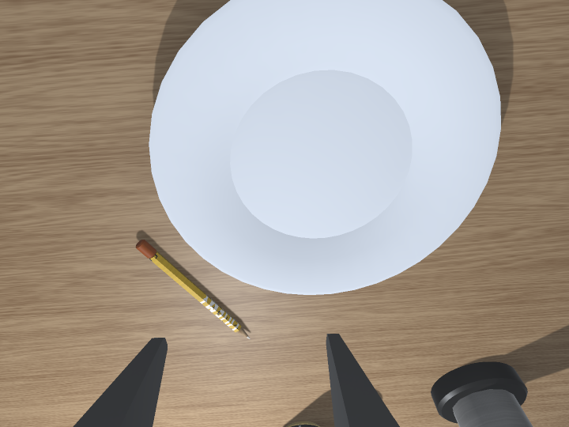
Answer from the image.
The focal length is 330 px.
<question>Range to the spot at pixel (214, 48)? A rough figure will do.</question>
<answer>I'd say 15 cm.</answer>
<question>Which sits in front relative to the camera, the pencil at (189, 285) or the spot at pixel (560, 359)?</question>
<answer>Pretty sure it's the pencil at (189, 285).</answer>
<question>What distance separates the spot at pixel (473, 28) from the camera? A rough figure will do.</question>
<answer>16 cm from the camera.</answer>
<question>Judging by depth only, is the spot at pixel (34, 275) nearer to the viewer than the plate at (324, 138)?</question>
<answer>nope</answer>
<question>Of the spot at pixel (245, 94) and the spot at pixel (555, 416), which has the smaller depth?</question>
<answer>The spot at pixel (245, 94) is nearer the lens.</answer>
